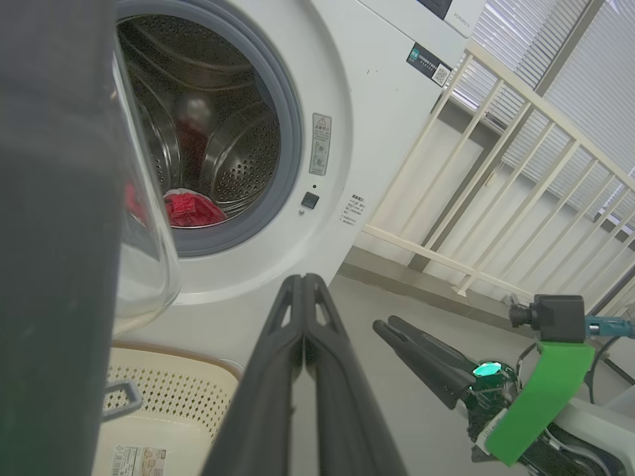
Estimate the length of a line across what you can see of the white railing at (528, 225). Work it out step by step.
Real size ≈ 78.9 cm
Edges: (491, 284), (586, 137)
Size in pixels = sqrt((586 - 491)^2 + (284 - 137)^2) = 175 px
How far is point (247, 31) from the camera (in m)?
0.350
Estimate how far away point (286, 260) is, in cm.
49.0
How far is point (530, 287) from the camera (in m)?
1.763
